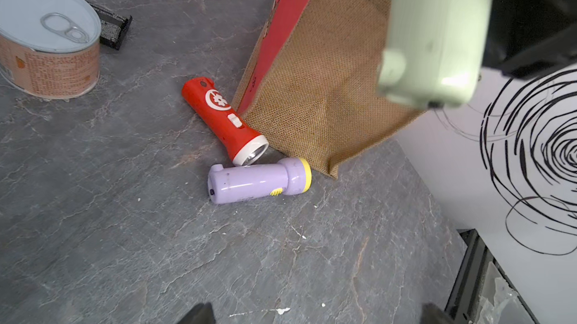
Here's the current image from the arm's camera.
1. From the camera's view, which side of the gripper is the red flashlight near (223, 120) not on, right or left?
right
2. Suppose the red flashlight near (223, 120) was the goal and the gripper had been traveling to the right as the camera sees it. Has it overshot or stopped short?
overshot
